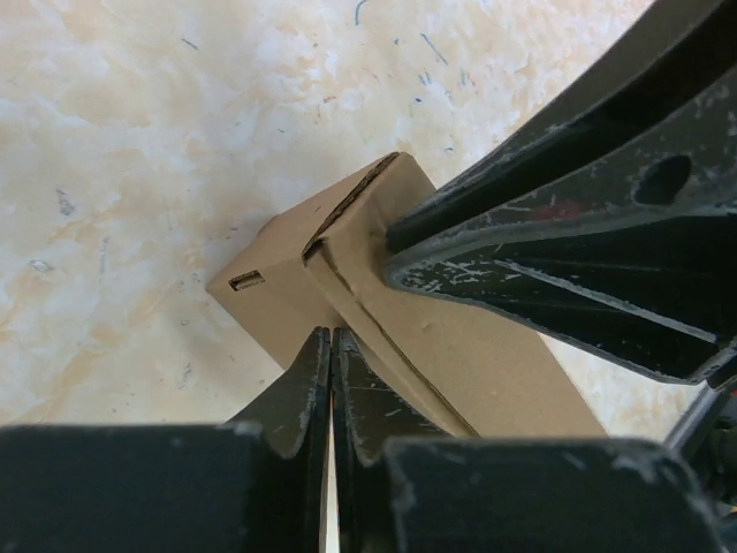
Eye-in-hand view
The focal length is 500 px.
**Question:** what depth is the point at [735, 37] at
**Answer:** 8.7 centimetres

**Question:** need distance the point at [313, 179] to the point at [735, 37]
**Answer:** 18.2 centimetres

**Question:** Say which is nearer to the lens: the point at [108, 294] or the point at [554, 476].
**Answer:** The point at [554, 476]

**Question:** Work out how far the point at [108, 294] is from the point at [613, 54].
**Answer:** 18.0 centimetres

**Question:** Camera-to-point at [613, 54] range?
**Answer:** 10.4 centimetres

**Question:** How far does the camera sit from the point at [334, 207]?
**Answer:** 15.5 centimetres

**Question:** Which is farther from the spot the photo was taken from, the point at [647, 304] or the point at [313, 179]?
**Answer:** The point at [313, 179]

